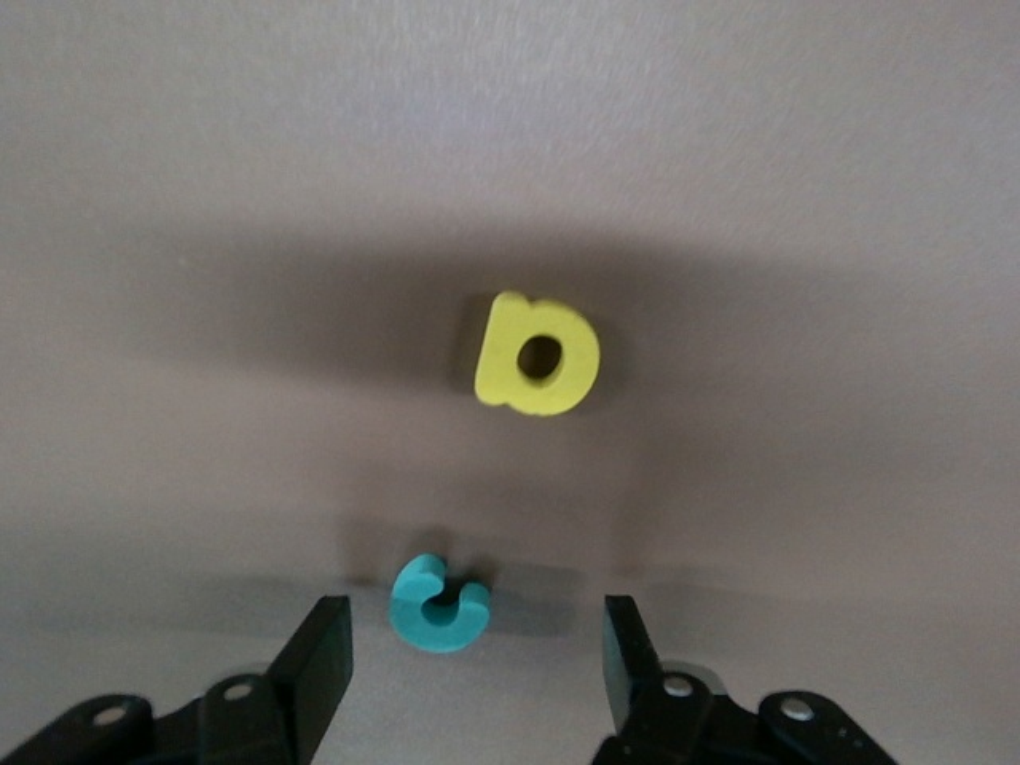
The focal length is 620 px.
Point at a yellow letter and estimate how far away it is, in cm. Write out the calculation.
Position in the image: (544, 327)
Edges: (484, 345), (597, 371)
Span in the image = √((597 − 484)² + (371 − 345)²) = 116 px
True span ≈ 2.5 cm
Distance from the camera = focal length × true span ÷ span in the image = 620 × 2.5 ÷ 116 = 13.4 cm
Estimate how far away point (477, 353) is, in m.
0.14
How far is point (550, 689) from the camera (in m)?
0.17
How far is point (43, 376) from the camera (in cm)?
13.8
